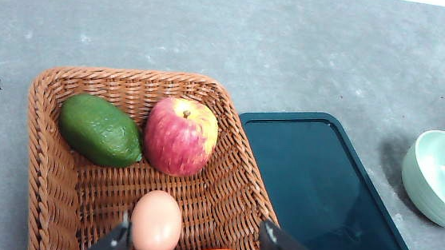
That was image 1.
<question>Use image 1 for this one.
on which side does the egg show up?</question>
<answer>Left</answer>
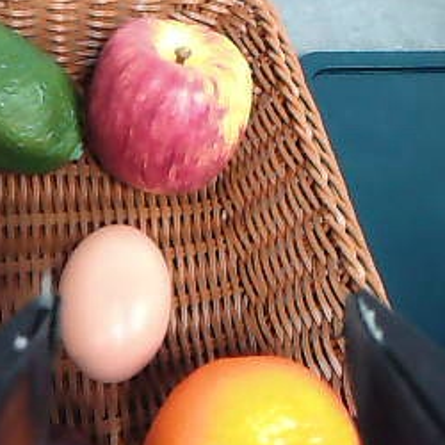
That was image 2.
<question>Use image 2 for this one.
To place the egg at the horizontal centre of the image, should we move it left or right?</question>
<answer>Right</answer>
